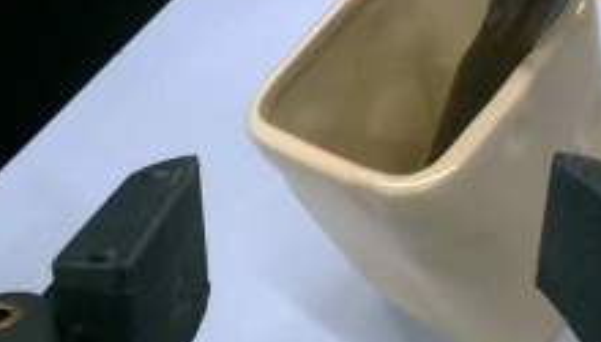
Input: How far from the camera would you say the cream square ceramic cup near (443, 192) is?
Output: 14.2 centimeters
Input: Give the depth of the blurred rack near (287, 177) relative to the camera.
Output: blurred rack not found
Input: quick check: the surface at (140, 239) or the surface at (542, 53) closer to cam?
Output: the surface at (140, 239)
